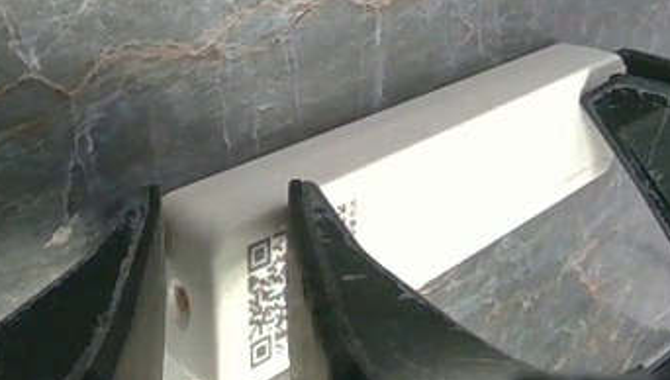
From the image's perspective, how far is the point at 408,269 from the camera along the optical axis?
186mm

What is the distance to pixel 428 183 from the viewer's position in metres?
0.183

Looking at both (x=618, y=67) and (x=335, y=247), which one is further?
(x=618, y=67)

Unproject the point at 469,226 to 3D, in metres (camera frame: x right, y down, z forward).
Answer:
(0.030, 0.008, 0.200)

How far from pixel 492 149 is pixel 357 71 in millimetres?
39

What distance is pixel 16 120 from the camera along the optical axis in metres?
0.122

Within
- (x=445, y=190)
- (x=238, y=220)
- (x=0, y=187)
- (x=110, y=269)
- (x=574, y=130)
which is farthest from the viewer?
(x=574, y=130)

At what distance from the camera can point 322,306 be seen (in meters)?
0.095

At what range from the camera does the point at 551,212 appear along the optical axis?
299 mm

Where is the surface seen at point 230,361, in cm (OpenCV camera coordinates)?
(-1.9, 3.0, 15.4)

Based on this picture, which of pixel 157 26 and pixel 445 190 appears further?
pixel 445 190

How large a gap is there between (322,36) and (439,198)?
0.046 meters

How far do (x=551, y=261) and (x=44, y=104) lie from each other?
0.233 meters

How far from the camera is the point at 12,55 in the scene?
117mm

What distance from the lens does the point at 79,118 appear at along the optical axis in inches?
5.14

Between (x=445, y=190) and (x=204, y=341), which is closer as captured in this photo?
(x=204, y=341)

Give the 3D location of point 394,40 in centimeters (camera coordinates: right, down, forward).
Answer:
(1.3, -3.3, 18.7)

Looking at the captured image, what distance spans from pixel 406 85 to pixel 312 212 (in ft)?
0.253

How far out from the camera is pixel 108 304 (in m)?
0.092

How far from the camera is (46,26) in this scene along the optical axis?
0.389 feet

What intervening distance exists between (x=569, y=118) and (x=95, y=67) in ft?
0.443

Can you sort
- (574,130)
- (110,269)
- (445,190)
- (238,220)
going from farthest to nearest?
1. (574,130)
2. (445,190)
3. (238,220)
4. (110,269)

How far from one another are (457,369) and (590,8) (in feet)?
0.663
